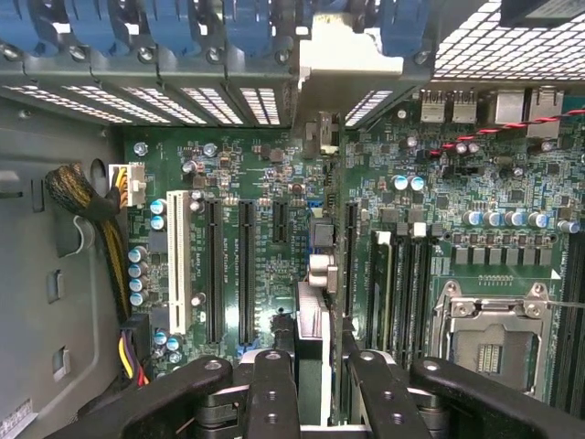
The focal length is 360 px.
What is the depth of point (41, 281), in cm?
15.7
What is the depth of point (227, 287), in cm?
22.3
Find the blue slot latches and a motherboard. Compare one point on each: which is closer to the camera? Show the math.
Blue slot latches: pixel (183, 27), depth: about 9.2 cm
Motherboard: pixel (438, 192), depth: about 21.7 cm
Comparison: 9.2 < 21.7
Answer: blue slot latches
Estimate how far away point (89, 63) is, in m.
0.106
